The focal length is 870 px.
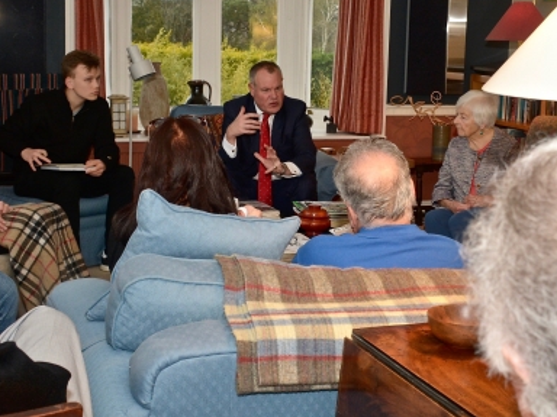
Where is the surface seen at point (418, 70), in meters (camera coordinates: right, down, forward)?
(1.12, -1.11, 6.87)

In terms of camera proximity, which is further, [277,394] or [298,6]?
[298,6]

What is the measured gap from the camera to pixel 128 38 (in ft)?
23.1

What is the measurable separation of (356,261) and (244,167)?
259cm

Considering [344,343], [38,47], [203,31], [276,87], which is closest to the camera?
[344,343]

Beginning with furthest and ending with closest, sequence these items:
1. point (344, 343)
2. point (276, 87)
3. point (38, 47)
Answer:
point (38, 47), point (276, 87), point (344, 343)

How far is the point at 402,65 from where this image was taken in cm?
691

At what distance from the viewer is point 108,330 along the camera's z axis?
2238 millimetres

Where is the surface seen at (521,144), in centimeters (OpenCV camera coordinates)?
(136, -36, 476)

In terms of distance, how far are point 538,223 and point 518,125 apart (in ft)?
19.5

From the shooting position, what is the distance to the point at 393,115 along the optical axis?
6.89 m

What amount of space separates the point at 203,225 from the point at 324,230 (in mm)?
1410

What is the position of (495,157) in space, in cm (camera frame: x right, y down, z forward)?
(118, -28, 466)

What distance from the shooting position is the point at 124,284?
2078 millimetres

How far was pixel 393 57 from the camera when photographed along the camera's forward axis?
689cm

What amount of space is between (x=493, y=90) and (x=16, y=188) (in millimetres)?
3507

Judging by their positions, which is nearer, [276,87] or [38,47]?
[276,87]

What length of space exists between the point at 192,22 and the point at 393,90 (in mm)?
1775

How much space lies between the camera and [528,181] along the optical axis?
84cm

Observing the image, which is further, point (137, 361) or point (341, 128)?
point (341, 128)

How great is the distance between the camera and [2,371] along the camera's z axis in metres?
1.42

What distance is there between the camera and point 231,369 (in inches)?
77.4

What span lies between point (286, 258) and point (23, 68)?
10.8ft
